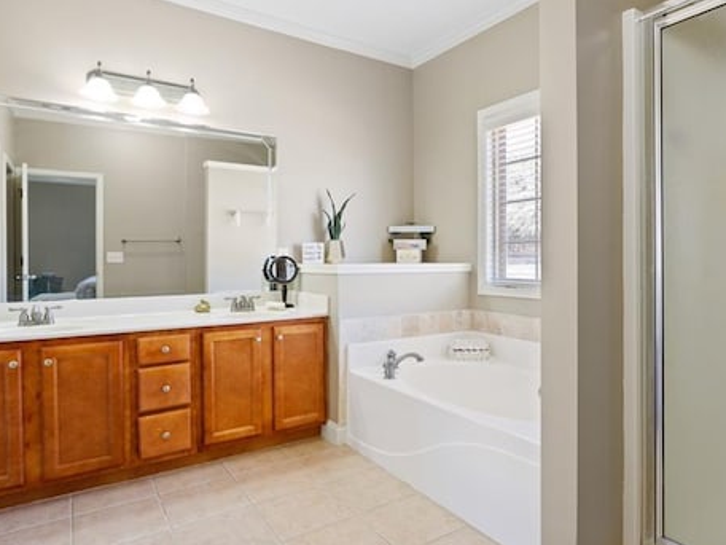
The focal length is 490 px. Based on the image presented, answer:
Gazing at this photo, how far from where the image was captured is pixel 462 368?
3148mm

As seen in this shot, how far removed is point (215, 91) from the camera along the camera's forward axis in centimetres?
330

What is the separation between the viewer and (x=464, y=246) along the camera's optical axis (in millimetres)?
3590

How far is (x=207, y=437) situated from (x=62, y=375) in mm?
800

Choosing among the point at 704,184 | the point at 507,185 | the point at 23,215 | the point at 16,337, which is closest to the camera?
the point at 704,184

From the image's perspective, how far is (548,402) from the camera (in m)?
1.64

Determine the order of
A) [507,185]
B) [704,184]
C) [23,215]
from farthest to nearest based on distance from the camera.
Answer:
[507,185] > [23,215] > [704,184]

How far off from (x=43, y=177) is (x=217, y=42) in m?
1.36

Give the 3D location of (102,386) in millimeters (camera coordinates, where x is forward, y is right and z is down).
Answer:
(2534, -1285, 561)

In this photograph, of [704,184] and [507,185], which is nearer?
[704,184]

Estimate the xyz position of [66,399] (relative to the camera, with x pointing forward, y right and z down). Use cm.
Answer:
(245, -141, 60)

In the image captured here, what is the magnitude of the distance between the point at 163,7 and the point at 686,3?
289 centimetres

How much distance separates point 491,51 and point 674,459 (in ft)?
8.99

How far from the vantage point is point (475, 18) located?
10.9 ft

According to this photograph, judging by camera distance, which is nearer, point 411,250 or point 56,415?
point 56,415

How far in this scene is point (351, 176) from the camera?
3.82 metres

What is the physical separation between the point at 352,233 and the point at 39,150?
203 cm

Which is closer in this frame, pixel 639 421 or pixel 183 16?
pixel 639 421

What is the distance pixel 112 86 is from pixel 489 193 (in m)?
2.47

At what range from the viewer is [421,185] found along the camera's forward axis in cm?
402

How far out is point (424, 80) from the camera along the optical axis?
395 centimetres

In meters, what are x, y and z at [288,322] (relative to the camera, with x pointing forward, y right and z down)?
(3.05, -0.45, 0.30)

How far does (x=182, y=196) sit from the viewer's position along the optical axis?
3.22 m
